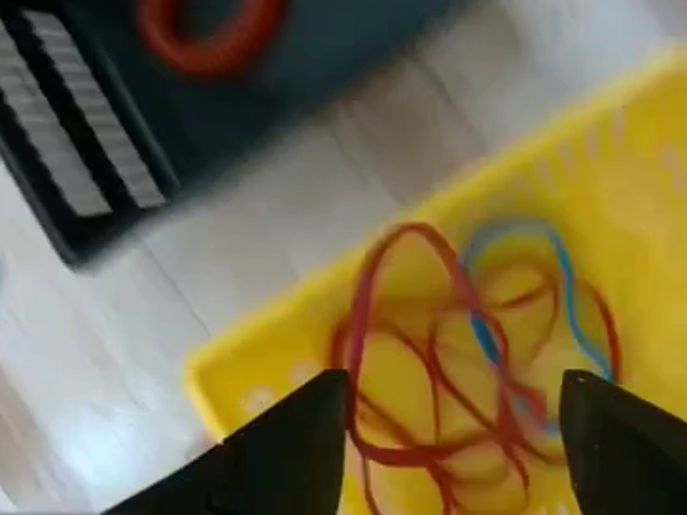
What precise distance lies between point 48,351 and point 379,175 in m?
0.160

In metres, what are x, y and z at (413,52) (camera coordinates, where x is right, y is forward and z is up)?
(0.023, 0.200, 0.066)

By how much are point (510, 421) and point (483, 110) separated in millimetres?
102

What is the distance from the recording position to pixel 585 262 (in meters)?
0.186

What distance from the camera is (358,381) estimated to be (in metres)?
0.215

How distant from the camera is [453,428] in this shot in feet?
0.672

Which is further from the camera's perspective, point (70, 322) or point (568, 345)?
point (70, 322)

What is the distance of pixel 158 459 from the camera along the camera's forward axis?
0.823 feet

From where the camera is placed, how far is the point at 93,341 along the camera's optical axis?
0.836 ft

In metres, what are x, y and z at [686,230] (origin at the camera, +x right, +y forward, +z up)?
(0.102, 0.174, 0.008)

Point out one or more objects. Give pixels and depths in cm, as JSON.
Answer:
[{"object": "black bin", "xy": [133, 59], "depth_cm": 23.2}]

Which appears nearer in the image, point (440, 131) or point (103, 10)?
point (440, 131)

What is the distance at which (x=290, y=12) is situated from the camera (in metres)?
0.211

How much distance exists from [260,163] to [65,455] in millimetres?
154

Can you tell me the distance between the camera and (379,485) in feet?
0.667

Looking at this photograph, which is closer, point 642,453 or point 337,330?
point 642,453

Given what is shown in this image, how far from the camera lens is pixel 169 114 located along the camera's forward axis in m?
0.229

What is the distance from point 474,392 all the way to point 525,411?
18 mm
